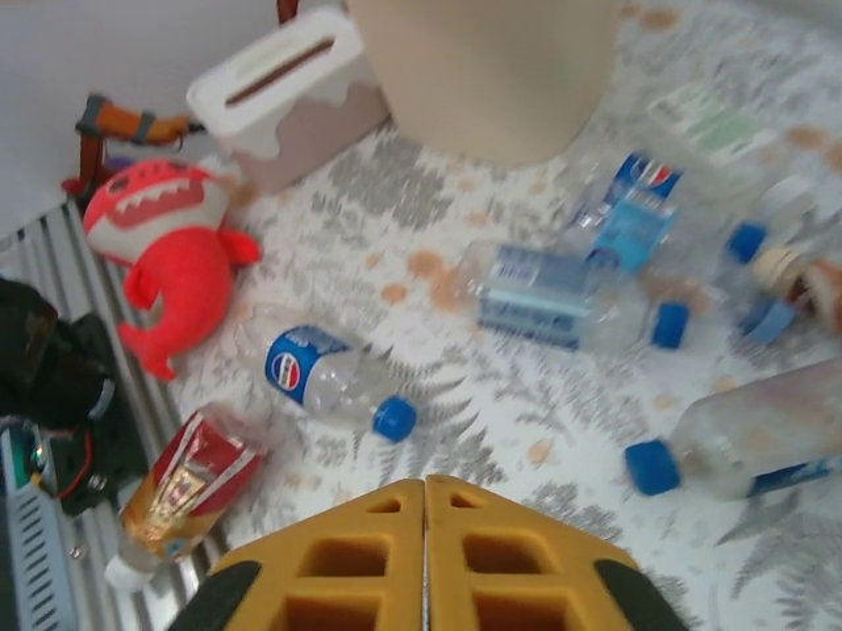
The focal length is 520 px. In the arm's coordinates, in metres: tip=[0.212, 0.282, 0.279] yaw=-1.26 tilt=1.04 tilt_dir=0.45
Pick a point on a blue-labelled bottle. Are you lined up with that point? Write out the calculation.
Blue-labelled bottle: at (322, 375)
Where the gripper would land, going straight down: (522, 601)
Error right in the image: about -0.120 m
Error up in the image: about 0.138 m
Image right, in the arm's axes = (cos(yaw), sin(yaw)) = (cos(-1.26), sin(-1.26)) = (0.306, -0.952)
Image up, in the arm's axes = (-sin(yaw), cos(yaw)) = (0.952, 0.306)
Move = error right * image right + error up * image up = -0.120 * (0.306, -0.952) + 0.138 * (0.952, 0.306) = (0.095, 0.156) m
Goal = tip + move = (0.212, 0.282) + (0.095, 0.156) = (0.307, 0.438) m
Distance to move = sqrt(0.095^2 + 0.156^2) = 0.183 m
Lined up (within 0.02 m)? 0.183 >= 0.02, so no
